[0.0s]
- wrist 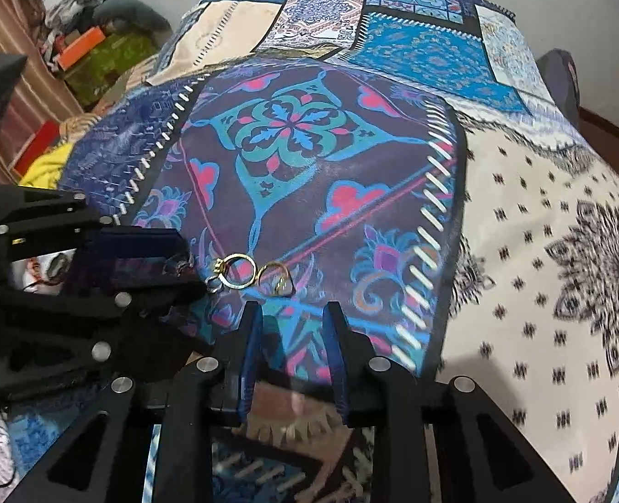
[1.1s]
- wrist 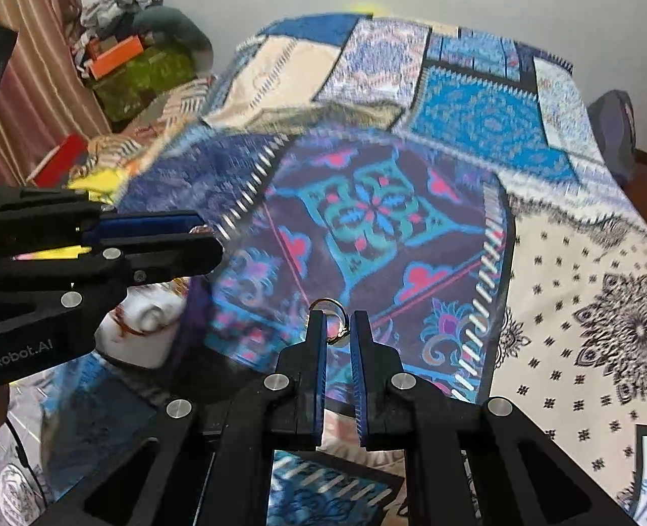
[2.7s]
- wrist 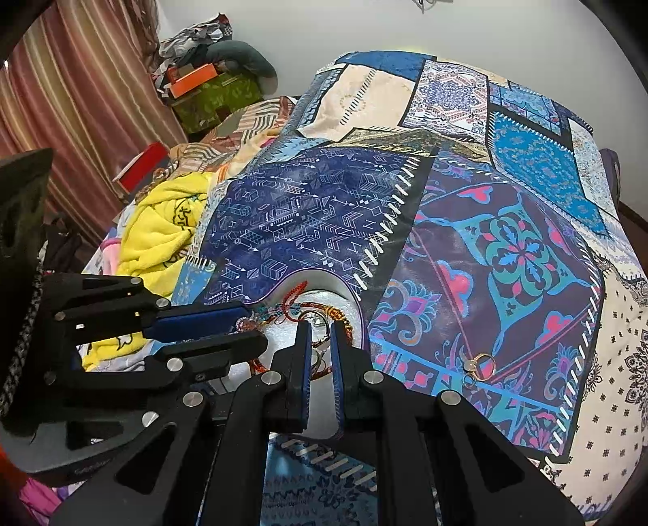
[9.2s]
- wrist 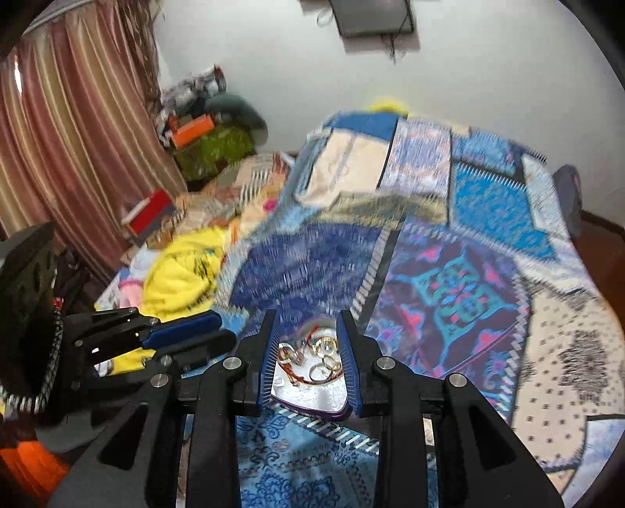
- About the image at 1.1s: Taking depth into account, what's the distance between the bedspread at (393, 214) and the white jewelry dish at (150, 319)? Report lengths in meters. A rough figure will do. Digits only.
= 0.18
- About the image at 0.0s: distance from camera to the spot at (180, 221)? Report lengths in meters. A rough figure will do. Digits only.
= 0.16
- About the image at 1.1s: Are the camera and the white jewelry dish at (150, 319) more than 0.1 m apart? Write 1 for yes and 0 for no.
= 1
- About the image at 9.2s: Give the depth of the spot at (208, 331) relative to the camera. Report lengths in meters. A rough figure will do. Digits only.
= 0.16
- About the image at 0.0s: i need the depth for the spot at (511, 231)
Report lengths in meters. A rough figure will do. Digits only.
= 0.12
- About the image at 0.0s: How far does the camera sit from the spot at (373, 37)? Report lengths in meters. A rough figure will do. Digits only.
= 0.36
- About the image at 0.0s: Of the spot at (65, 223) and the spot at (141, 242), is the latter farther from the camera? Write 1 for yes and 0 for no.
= 1
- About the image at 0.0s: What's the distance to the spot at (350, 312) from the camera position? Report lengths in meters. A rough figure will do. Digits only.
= 0.13
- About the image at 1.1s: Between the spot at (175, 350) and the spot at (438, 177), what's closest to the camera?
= spot at (175, 350)
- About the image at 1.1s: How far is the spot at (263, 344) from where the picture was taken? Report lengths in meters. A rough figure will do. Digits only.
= 0.20
